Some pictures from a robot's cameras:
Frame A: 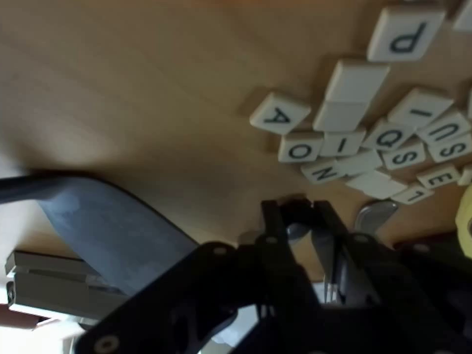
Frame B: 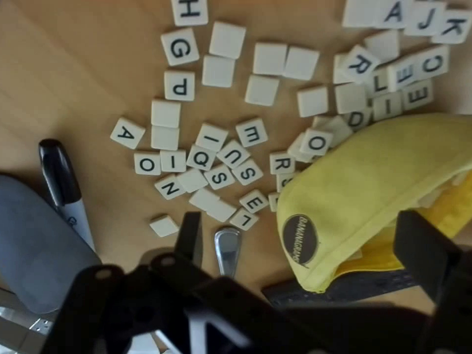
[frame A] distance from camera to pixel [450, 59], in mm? 125 mm
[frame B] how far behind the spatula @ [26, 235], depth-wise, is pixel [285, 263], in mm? 70 mm
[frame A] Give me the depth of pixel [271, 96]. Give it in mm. 136 mm
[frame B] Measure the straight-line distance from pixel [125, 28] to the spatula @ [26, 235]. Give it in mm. 172 mm
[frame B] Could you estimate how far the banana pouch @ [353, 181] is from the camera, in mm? 242 mm
